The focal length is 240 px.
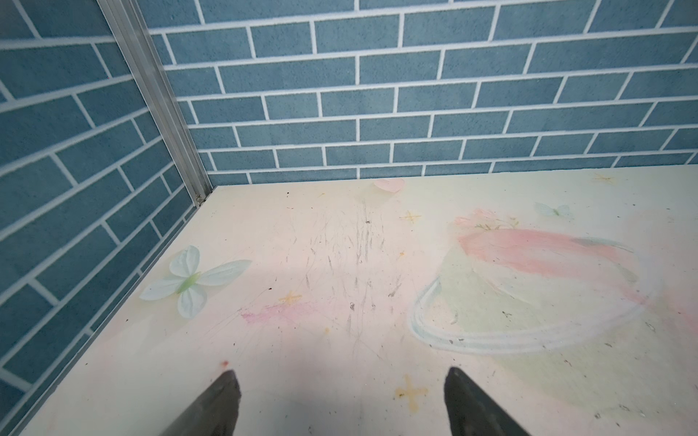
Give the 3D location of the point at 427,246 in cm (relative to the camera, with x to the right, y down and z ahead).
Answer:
(10.9, 1.0, 30.3)

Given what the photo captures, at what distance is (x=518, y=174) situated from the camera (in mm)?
414

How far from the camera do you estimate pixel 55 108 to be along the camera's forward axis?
0.264 meters

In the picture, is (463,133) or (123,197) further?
(463,133)

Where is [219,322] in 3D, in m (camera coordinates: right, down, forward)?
(-0.119, 0.078, 0.243)

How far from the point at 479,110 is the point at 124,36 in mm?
534

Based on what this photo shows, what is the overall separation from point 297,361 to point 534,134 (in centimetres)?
50.4

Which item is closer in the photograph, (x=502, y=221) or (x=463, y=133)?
(x=502, y=221)

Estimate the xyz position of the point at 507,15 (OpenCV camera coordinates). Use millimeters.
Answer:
(227, -282, 331)

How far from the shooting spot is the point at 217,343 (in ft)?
0.741

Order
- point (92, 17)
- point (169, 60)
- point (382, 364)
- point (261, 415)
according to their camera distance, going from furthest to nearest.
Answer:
point (169, 60), point (92, 17), point (382, 364), point (261, 415)

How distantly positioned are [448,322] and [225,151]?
45.5 cm

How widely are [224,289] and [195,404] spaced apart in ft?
0.356

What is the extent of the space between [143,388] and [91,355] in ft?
0.242

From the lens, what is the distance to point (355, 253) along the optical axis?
303mm

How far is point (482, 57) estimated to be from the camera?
1.182 ft

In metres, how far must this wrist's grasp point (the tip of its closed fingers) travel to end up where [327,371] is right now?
0.119

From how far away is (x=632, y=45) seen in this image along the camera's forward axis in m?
0.344

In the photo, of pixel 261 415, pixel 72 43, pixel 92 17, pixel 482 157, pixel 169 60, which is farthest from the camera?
pixel 482 157

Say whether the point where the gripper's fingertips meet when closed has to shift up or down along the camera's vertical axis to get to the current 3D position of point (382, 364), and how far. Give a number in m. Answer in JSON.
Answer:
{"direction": "down", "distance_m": 0.047}

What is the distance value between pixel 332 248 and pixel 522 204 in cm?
28.2

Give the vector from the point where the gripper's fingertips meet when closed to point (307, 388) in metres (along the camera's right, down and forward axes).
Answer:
(-0.024, 0.059, 0.098)

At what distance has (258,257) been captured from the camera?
0.308 metres

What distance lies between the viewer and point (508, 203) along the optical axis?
1.175 ft

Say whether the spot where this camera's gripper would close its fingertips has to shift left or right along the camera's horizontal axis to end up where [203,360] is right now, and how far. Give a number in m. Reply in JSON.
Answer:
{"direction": "left", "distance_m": 0.119}

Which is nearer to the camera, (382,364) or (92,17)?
(382,364)

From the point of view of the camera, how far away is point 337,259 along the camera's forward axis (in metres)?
0.296
